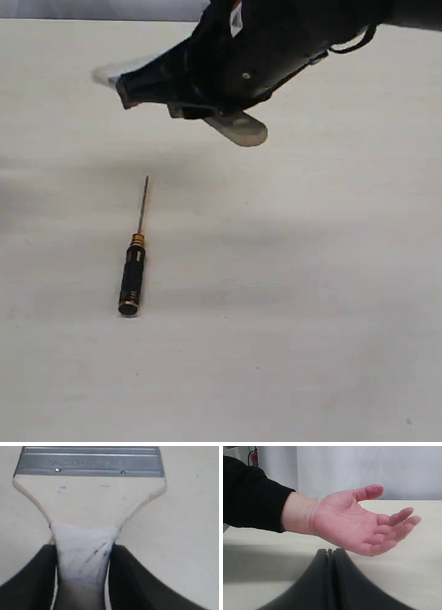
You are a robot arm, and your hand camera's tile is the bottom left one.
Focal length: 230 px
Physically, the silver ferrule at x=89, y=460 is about 8 cm in length.
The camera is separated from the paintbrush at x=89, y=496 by 12 cm.
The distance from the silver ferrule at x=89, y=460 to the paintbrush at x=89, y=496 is 2 cm.
